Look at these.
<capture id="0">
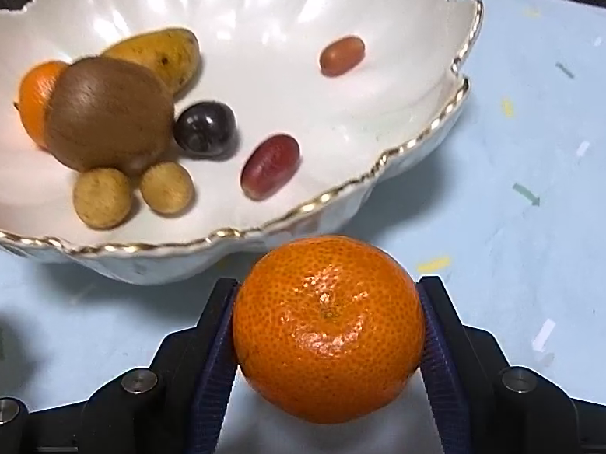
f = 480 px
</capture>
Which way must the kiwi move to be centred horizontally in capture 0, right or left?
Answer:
right
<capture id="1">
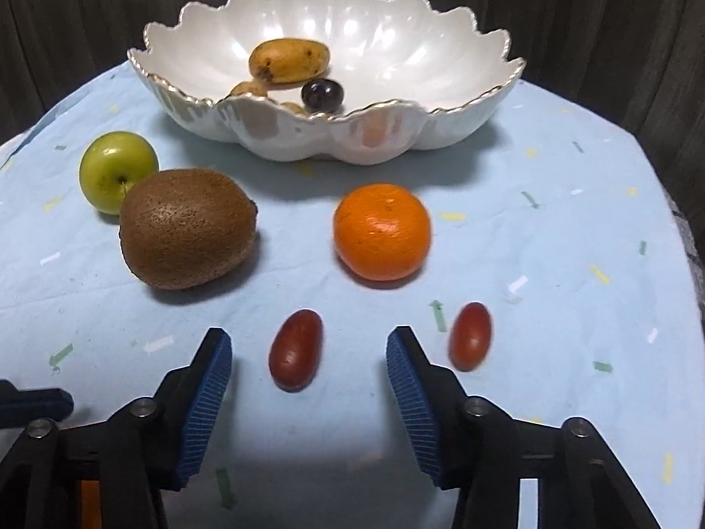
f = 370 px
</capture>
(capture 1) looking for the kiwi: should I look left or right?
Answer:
left
